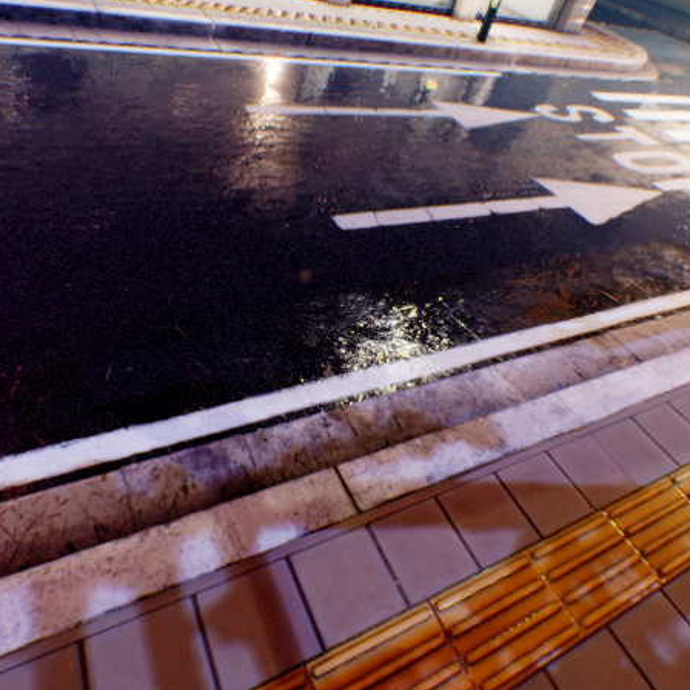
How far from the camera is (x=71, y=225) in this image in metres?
3.11

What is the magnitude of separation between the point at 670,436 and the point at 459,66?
732cm

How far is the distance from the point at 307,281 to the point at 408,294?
28.4 inches

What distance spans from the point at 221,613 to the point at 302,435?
934 mm

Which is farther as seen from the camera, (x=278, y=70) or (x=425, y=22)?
(x=425, y=22)

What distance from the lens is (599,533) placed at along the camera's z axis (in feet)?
7.35

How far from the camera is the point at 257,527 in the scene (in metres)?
1.87

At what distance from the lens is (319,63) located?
21.7ft

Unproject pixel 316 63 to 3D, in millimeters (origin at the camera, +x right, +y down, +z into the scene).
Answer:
(-406, -3855, 6584)

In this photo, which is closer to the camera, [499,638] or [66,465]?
[499,638]

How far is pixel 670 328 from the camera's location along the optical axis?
3931 mm

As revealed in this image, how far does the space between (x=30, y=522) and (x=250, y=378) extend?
45.5 inches

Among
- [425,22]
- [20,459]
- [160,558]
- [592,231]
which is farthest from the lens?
[425,22]

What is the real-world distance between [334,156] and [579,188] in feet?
9.21

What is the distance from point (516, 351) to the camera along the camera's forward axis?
3312 mm

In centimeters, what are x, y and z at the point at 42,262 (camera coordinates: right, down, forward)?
(-181, -50, 282)

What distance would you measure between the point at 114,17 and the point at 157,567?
643 centimetres

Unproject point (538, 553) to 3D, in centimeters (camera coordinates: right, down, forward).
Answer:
(78, 84, 209)

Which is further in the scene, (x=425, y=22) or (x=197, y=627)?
(x=425, y=22)

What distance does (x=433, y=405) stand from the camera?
9.13 feet

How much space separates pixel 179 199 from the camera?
3.61 m

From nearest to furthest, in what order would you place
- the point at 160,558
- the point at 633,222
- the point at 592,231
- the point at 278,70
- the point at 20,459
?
the point at 160,558 < the point at 20,459 < the point at 592,231 < the point at 633,222 < the point at 278,70

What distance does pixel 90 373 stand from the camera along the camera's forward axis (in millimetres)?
2387
